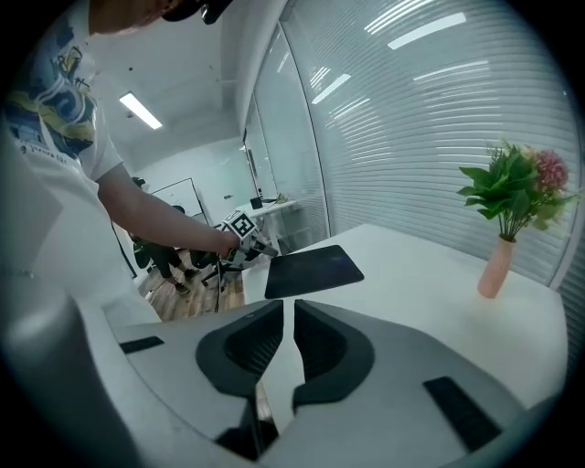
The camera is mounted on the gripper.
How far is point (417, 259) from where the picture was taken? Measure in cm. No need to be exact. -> Roughly 32 centimetres
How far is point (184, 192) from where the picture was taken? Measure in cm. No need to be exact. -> Roughly 298 centimetres
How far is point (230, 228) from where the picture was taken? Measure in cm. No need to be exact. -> Roughly 37 centimetres
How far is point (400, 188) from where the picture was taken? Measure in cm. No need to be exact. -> Roughly 43 centimetres
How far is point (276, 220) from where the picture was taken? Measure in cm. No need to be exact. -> Roughly 251 centimetres
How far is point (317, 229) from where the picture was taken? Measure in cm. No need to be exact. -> Roughly 119 centimetres
